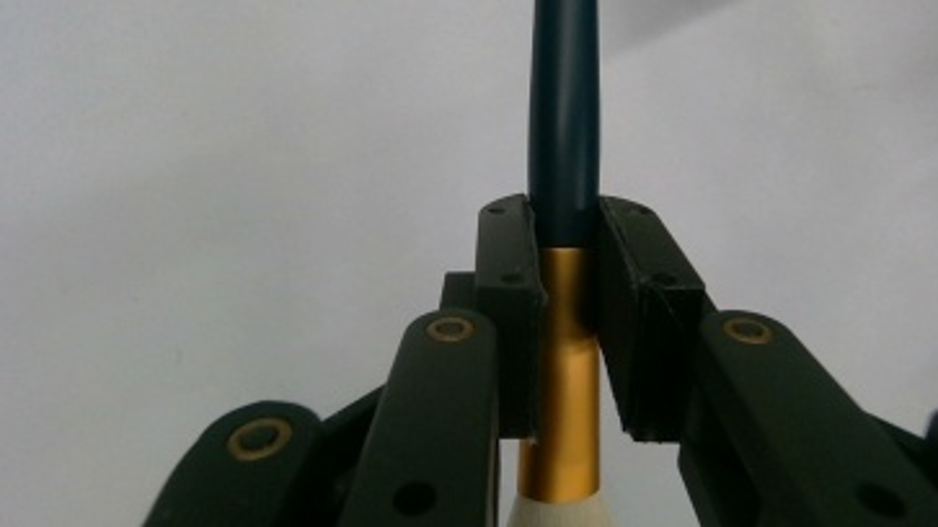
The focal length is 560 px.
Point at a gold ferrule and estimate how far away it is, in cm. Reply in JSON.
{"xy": [556, 455], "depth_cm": 9.1}
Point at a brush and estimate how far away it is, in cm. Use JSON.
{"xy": [556, 515], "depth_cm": 8.9}
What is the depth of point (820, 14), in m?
0.259
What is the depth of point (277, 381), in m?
0.183
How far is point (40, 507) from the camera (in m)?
0.162
